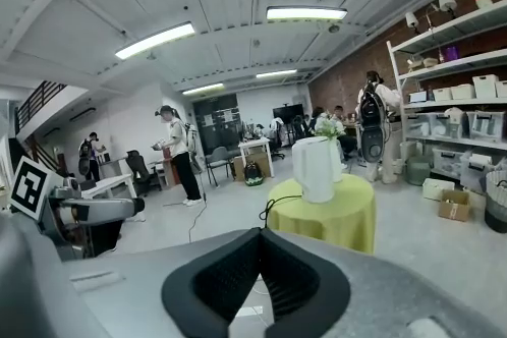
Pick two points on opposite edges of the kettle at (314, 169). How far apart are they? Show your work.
Physical span ≈ 15.2 cm
Endpoints: (293, 171), (332, 169)
Apparent span = √((332 - 293)² + (171 - 169)²) = 39 px
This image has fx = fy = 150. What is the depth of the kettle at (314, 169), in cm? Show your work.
Distance from the camera = focal length × physical span / apparent span = 150 × 15.2 / 39 = 58.5 cm
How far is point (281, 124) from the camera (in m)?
4.271
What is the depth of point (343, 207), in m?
0.501
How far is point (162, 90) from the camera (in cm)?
343.1
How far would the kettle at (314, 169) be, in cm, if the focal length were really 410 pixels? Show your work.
Distance from the camera = focal length × physical span / apparent span = 410 × 15.2 / 39 = 159.8 cm
